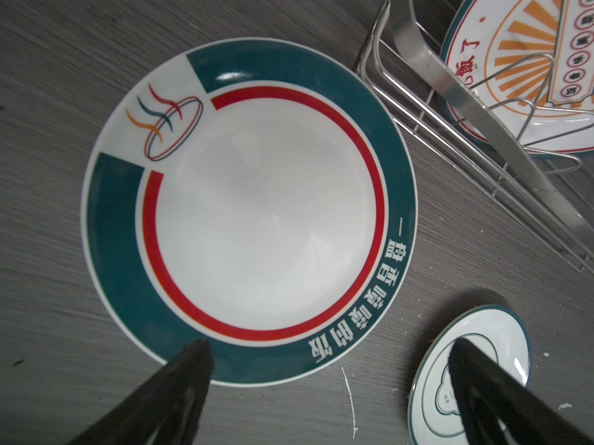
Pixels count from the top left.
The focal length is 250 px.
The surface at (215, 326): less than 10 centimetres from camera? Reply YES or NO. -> NO
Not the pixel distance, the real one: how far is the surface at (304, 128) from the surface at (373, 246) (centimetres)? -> roughly 9.9 centimetres
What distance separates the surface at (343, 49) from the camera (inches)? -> roughly 7.8 inches
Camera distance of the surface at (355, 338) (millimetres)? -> roughly 184 millimetres
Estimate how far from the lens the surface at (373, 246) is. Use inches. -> roughly 7.6 inches
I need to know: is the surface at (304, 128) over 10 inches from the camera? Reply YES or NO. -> NO
